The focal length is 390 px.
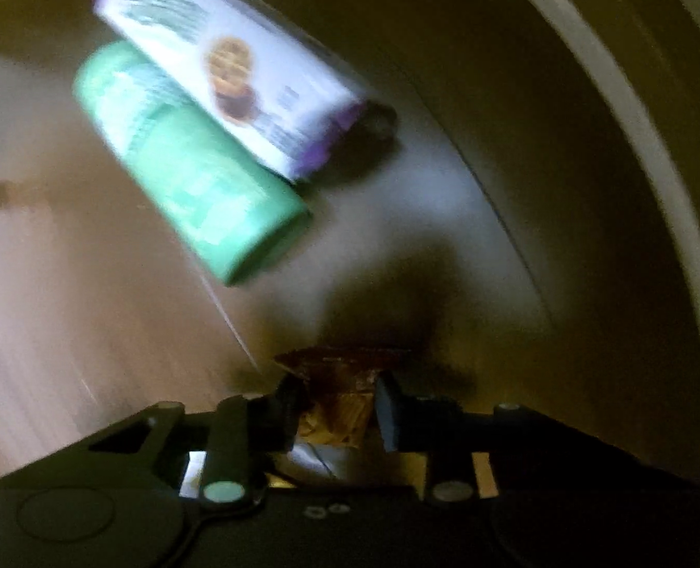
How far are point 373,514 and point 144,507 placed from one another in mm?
36

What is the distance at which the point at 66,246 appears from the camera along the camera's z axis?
188 millimetres

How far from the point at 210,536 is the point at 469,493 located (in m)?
0.042

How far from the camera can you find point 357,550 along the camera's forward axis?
0.147 feet

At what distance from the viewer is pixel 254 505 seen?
5.4 cm

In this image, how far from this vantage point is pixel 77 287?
0.191 m

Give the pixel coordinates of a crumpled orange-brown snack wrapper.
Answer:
(342, 369)

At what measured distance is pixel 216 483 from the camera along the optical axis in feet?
0.187

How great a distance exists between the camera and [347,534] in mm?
48

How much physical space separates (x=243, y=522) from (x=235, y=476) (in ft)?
0.037

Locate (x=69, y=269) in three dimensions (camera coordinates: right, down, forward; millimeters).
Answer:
(-171, -10, 190)

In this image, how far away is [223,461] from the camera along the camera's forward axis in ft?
0.213

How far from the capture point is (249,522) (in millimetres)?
50

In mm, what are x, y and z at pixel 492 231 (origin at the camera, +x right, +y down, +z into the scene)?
(50, -18, 128)
